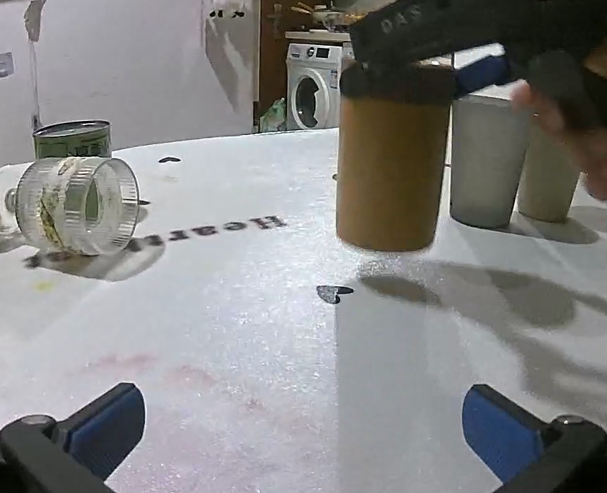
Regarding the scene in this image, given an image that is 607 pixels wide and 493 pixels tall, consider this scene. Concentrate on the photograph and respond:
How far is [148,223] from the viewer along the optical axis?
17.54 inches

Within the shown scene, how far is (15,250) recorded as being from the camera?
385mm

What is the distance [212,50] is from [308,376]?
3.962 ft

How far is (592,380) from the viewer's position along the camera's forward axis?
24.9 cm

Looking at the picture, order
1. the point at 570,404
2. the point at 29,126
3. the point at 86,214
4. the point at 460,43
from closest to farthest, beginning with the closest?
1. the point at 460,43
2. the point at 570,404
3. the point at 86,214
4. the point at 29,126

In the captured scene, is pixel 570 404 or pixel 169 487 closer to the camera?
pixel 169 487

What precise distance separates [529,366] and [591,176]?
0.113 metres

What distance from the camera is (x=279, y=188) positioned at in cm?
54.3

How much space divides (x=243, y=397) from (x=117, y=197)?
0.205 metres

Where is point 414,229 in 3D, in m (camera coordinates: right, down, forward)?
(0.067, -0.010, 0.315)

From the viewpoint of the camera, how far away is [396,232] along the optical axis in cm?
31.3

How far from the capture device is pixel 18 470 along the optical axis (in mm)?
77

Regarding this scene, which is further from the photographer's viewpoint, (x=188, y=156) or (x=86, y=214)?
(x=188, y=156)

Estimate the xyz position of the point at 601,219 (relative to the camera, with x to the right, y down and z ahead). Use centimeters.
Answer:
(31.8, -3.2, 49.7)

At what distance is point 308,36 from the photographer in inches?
120.88

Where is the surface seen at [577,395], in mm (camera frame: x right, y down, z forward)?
(142, 76, 238)

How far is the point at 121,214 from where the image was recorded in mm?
383

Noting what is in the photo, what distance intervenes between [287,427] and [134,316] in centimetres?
13.0

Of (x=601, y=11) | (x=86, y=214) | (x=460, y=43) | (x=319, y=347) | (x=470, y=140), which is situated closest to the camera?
(x=601, y=11)

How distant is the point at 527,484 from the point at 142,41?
4.351 ft

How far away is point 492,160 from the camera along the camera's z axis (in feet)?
1.422

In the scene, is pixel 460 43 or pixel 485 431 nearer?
pixel 485 431

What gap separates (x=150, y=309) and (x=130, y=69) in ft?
3.524
